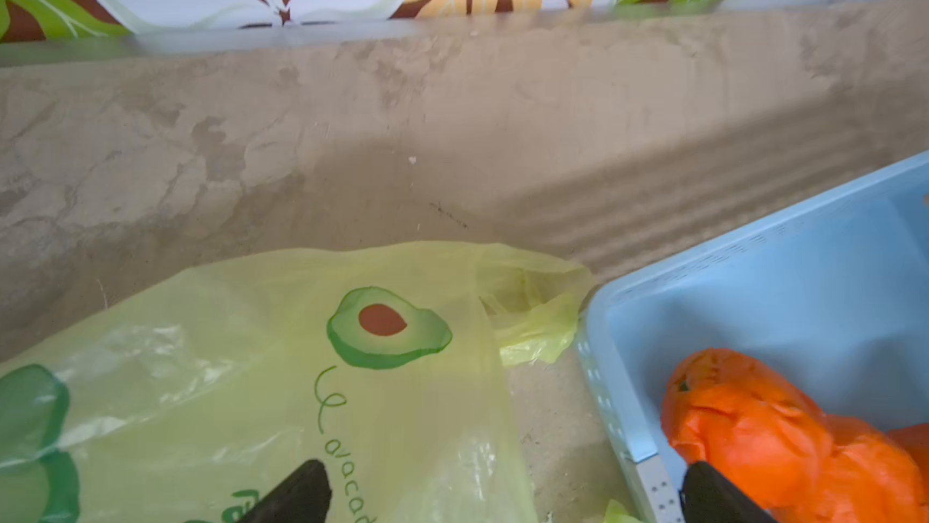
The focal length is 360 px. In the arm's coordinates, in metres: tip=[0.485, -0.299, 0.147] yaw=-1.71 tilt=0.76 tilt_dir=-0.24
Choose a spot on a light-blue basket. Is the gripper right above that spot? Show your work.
Light-blue basket: at (869, 287)
Going straight down, the gripper lands at: (486, 432)
Offset right in the image ~ 0.272 m
Offset up in the image ~ 0.086 m
Image right, in the arm's axes = (cos(yaw), sin(yaw)) = (cos(-1.71), sin(-1.71)) = (-0.139, -0.990)
Image up, in the arm's axes = (-sin(yaw), cos(yaw)) = (0.990, -0.139)
Move = offset right * image right + offset up * image up = 0.272 * (-0.139, -0.990) + 0.086 * (0.990, -0.139) = (0.047, -0.281) m
Target = tip + move = (0.485, -0.299) + (0.047, -0.281) = (0.532, -0.580) m
Length of the move = sqrt(0.047**2 + (-0.281)**2) = 0.285 m
Lined up (within 0.02 m)? 0.285 >= 0.02, so no
